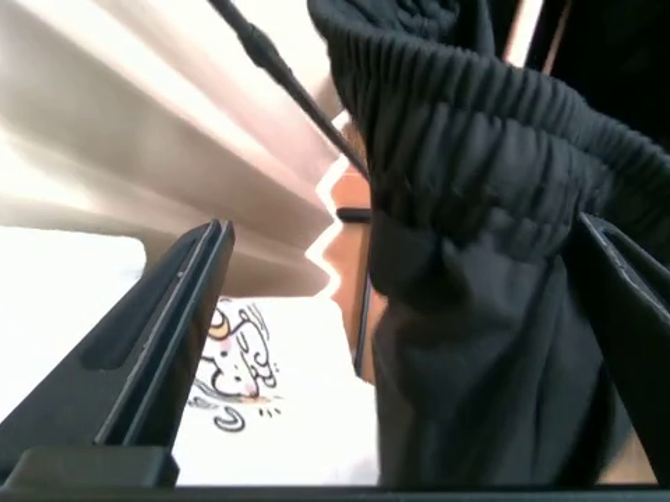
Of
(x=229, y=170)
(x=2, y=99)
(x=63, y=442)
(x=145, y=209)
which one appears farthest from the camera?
(x=229, y=170)

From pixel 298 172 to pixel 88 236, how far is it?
0.746 m

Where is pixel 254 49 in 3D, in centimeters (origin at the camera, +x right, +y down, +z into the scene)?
(-9.1, -23.3, 52.8)

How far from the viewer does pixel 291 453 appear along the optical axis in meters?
0.468

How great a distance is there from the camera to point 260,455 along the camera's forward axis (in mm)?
439

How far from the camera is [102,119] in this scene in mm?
609

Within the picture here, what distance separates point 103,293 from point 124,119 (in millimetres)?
262

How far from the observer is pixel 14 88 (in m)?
0.502

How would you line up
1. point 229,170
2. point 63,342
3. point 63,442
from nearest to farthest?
point 63,442 < point 63,342 < point 229,170

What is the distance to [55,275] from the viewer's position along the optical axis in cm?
47.6

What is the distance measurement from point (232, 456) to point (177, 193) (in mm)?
521

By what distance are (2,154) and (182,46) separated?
0.380 metres

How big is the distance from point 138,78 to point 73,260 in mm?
260

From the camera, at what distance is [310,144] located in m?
1.208

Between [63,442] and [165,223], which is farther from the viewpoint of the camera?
[165,223]

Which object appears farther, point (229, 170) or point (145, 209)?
point (229, 170)

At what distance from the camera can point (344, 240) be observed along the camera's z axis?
1342 mm

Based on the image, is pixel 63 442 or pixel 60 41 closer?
pixel 63 442

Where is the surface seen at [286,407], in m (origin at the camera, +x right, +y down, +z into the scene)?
(-0.058, 0.193, 0.562)

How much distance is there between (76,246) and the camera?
1.761ft

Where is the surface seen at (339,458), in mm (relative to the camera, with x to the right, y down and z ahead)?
(6, 228, 498)

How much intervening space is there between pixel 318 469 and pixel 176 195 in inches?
21.16

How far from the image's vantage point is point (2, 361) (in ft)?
1.144
